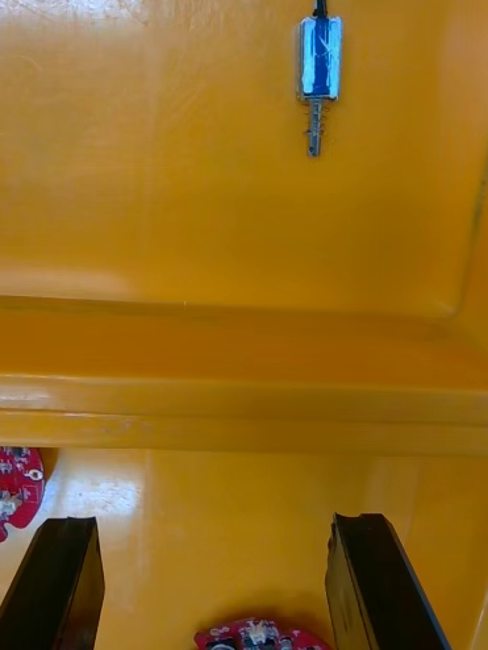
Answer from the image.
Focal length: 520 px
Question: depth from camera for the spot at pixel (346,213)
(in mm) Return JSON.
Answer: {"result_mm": 234}

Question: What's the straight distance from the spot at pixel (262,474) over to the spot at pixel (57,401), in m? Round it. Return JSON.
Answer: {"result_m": 0.13}

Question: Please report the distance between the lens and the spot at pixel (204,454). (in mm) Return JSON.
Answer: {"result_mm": 272}

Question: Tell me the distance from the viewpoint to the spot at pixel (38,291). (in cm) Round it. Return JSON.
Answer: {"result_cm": 23}

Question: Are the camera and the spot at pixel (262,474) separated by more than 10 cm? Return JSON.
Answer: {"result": true}

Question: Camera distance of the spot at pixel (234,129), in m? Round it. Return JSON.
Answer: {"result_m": 0.22}

